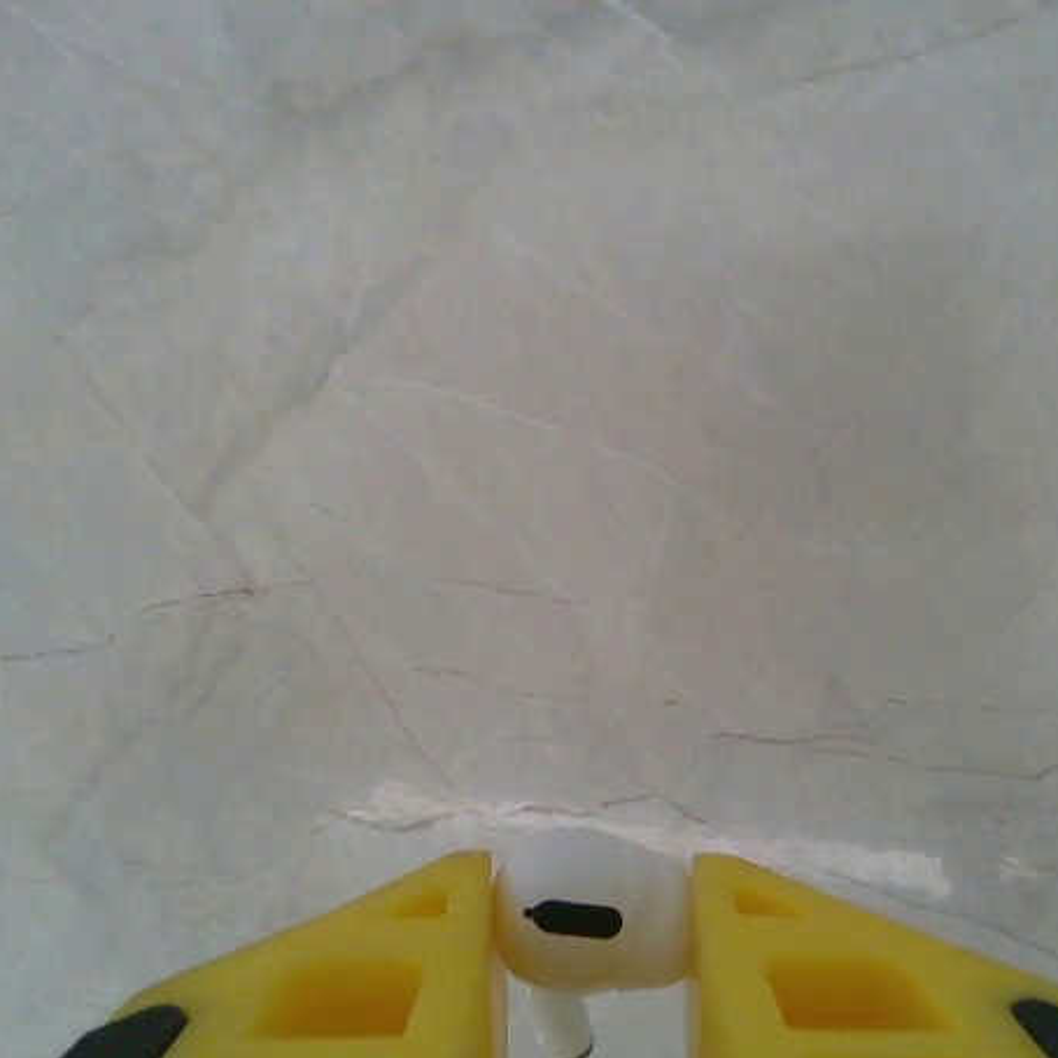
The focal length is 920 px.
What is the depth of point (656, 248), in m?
0.134
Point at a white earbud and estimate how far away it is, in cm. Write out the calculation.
Location: (593, 910)
Endpoints: (512, 970), (689, 886)
Span in pixels = √((689 - 512)² + (970 - 886)²) = 196 px
Physical span ≈ 1.8 cm
Distance = focal length · physical span / span in pixels = 920 · 1.8 / 196 = 8.4 cm
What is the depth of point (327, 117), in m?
0.143
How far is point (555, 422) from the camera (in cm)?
14.5
